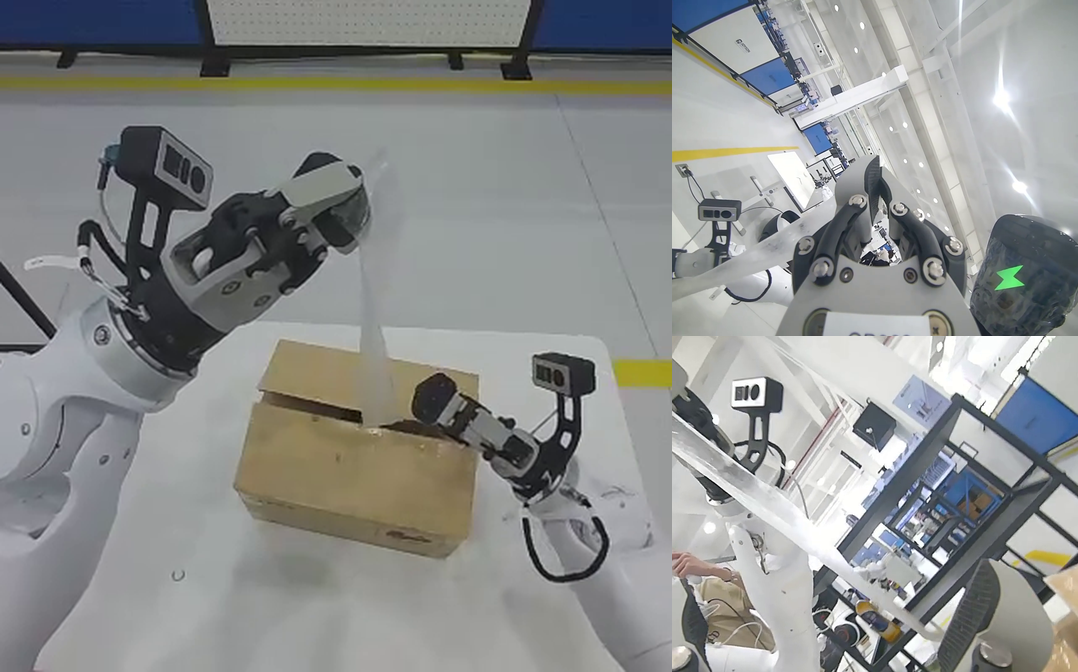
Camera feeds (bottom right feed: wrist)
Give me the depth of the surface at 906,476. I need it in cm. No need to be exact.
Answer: The camera is 93 cm from the surface at 906,476.
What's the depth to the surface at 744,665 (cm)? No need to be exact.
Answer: Somewhere near 48 cm.
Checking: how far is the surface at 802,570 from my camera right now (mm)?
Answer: 448 mm, roughly.
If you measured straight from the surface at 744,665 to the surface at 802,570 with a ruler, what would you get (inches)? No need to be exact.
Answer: Just about 9 in.
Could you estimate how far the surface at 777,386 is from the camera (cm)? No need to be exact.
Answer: I'd say 37 cm.
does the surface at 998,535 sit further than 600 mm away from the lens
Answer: yes
